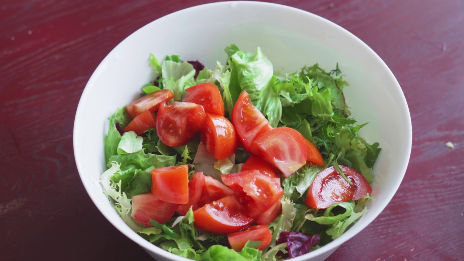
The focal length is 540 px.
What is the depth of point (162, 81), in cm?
46.4
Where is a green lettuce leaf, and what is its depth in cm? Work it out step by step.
Pixel: (255, 82)
Edge pixels: (237, 51), (278, 123)
Span in pixels = √((278 − 237)² + (123 − 51)²) = 83 px
Physical span ≈ 6.8 cm
Depth = focal length × physical span / span in pixels = 540 × 6.8 / 83 = 44.2 cm
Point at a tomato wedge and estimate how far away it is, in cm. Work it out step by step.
Pixel: (336, 187)
Edge pixels: (306, 195), (366, 180)
Span in pixels = √((366 − 306)² + (195 − 180)²) = 62 px
Physical span ≈ 4.6 cm
Depth = focal length × physical span / span in pixels = 540 × 4.6 / 62 = 40.1 cm
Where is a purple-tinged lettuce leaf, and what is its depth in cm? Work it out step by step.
Pixel: (297, 243)
Edge pixels: (277, 244), (319, 241)
Span in pixels = √((319 − 277)² + (244 − 241)²) = 42 px
Physical span ≈ 2.9 cm
Depth = focal length × physical span / span in pixels = 540 × 2.9 / 42 = 37.3 cm
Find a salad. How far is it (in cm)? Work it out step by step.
Pixel: (239, 160)
Edge pixels: (107, 156), (374, 163)
Span in pixels = √((374 − 107)² + (163 − 156)²) = 267 px
Physical span ≈ 20.0 cm
Depth = focal length × physical span / span in pixels = 540 × 20.0 / 267 = 40.4 cm
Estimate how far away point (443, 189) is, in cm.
45.5
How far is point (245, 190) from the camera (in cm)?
37.3
